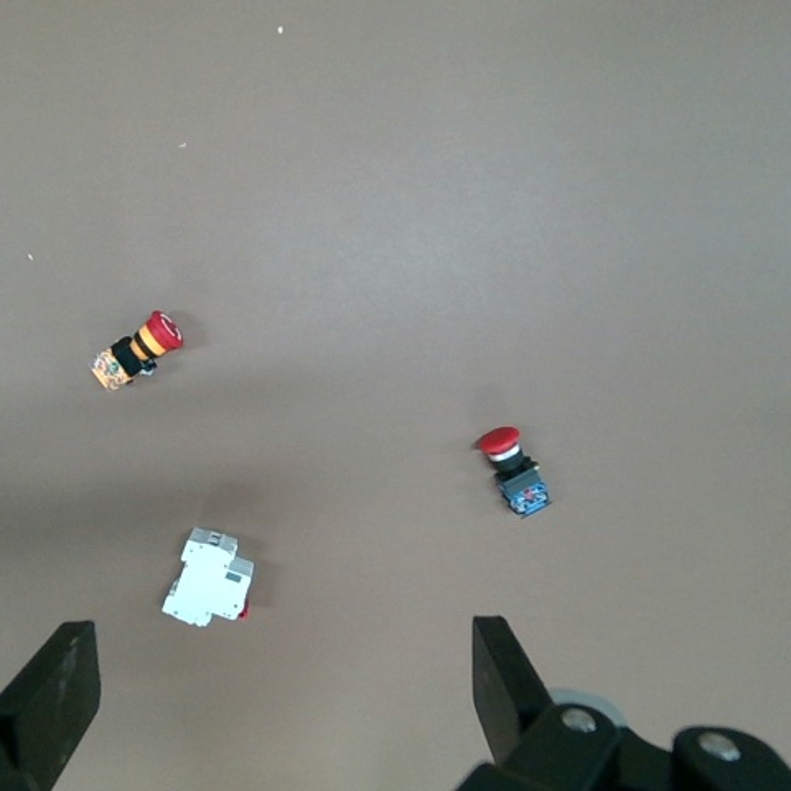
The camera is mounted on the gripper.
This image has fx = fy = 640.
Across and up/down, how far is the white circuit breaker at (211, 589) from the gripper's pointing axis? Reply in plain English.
Move 0.089 m to the left and 0.158 m down.
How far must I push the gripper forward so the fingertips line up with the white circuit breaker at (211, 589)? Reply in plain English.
Something like 0.392 m.
